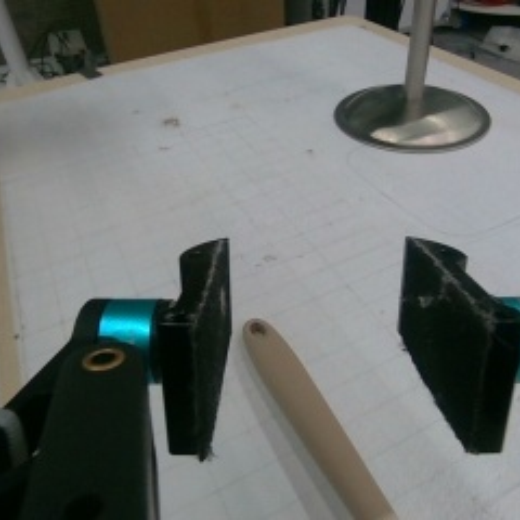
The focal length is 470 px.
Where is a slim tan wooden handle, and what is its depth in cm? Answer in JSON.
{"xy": [282, 373], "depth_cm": 23.7}
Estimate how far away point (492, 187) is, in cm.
36.6
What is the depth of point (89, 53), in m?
2.179
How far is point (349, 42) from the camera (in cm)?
63.8
